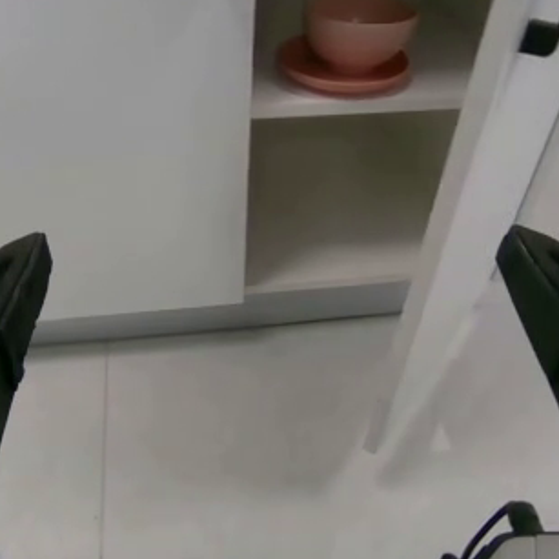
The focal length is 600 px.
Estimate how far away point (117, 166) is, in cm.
68.5
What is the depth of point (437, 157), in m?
1.024
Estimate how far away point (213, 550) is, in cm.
69.7
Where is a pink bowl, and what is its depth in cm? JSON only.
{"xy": [341, 30], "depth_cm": 69.0}
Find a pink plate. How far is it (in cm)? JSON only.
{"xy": [301, 62], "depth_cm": 73.2}
